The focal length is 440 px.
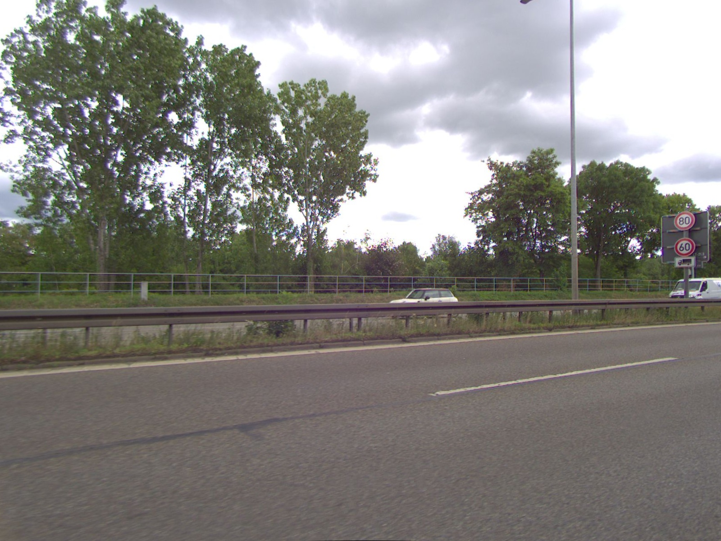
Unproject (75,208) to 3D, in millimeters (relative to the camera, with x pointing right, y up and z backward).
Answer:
(-20585, 4305, -32323)

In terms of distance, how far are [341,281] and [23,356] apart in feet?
99.2

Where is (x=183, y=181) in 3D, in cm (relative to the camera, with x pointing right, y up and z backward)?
(-1125, 546, -2838)

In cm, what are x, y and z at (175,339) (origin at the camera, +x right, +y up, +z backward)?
(-343, -123, -825)

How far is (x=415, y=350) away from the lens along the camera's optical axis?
8.40 metres

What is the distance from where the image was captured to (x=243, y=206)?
118 ft

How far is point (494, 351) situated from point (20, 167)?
32.4 m

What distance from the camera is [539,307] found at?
13.5 metres

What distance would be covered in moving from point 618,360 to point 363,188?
26269mm

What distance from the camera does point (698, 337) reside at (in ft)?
35.1

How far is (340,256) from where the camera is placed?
38044mm

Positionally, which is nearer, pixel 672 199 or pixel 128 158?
pixel 128 158

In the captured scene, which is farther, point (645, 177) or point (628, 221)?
point (628, 221)

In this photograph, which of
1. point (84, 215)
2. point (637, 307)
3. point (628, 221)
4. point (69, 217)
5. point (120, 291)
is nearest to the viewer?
point (637, 307)

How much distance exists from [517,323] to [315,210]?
77.2 ft

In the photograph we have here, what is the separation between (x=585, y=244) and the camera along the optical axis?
4923 cm

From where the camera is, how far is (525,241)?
42.5 m

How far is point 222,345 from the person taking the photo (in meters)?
8.11

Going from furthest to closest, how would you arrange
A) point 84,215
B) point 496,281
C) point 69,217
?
1. point 496,281
2. point 69,217
3. point 84,215

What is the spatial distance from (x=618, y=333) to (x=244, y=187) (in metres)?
28.9

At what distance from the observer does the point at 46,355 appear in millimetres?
6792

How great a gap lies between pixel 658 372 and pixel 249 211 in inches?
1242

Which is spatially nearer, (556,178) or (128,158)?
(128,158)
